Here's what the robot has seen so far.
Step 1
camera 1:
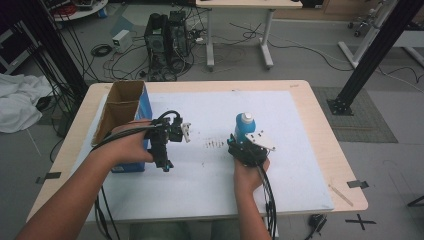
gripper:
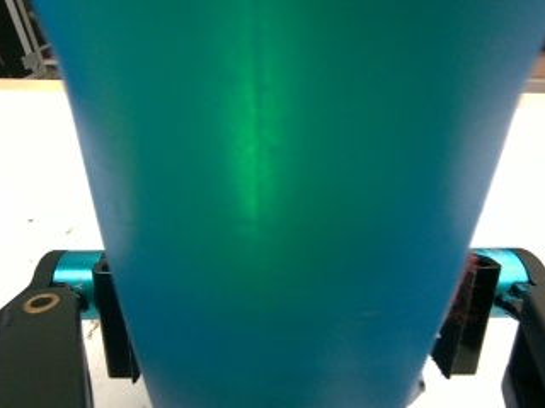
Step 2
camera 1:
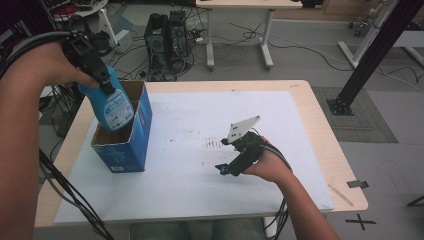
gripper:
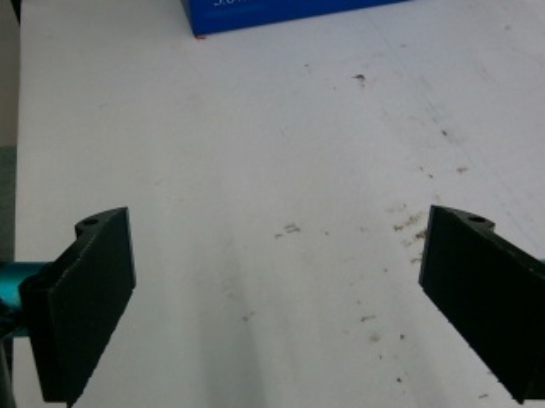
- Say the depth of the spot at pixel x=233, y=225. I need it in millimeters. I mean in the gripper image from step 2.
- The spot at pixel x=233, y=225 is at a depth of 226 millimetres.
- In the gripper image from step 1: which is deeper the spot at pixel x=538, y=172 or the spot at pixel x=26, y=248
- Of the pair the spot at pixel x=538, y=172 and the spot at pixel x=26, y=248, the one farther out is the spot at pixel x=538, y=172.
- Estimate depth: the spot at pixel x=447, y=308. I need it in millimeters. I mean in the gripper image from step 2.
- In camera coordinates, the spot at pixel x=447, y=308 has a depth of 98 millimetres.
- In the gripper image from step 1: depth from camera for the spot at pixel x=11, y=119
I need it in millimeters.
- The camera sees the spot at pixel x=11, y=119 at a depth of 338 millimetres.
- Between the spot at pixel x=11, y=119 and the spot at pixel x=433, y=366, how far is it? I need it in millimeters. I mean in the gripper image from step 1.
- The estimated distance from the spot at pixel x=11, y=119 to the spot at pixel x=433, y=366 is 399 millimetres.
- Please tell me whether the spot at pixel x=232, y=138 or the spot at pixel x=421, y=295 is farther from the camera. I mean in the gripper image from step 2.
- When the spot at pixel x=232, y=138 and the spot at pixel x=421, y=295 are compared by camera distance, the farther is the spot at pixel x=232, y=138.
